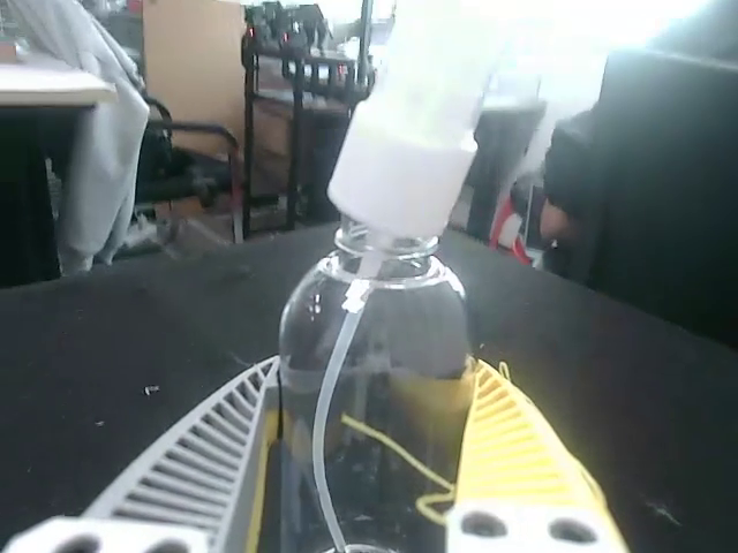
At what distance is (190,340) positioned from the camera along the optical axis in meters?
0.292

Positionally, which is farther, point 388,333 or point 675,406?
point 675,406

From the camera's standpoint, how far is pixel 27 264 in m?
1.017

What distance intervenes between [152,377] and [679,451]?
26.1 cm

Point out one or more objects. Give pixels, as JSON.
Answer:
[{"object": "clear bottle", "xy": [375, 334]}]

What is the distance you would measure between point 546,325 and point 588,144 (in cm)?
32.9

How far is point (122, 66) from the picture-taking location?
1.172 metres

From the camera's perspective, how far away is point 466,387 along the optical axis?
4.21 inches

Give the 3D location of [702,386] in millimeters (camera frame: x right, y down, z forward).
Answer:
(201, 68, 304)

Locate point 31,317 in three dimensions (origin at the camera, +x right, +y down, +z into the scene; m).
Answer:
(-0.181, 0.027, 0.295)

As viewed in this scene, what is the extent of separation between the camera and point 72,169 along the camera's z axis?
3.428 ft

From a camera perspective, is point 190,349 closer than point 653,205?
Yes

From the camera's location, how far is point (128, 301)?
32.0cm

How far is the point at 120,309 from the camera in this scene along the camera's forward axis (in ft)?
1.022

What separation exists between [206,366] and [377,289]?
0.649ft

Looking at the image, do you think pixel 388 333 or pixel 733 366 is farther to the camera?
pixel 733 366

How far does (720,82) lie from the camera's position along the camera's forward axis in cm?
42.7

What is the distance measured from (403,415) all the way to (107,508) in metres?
0.052
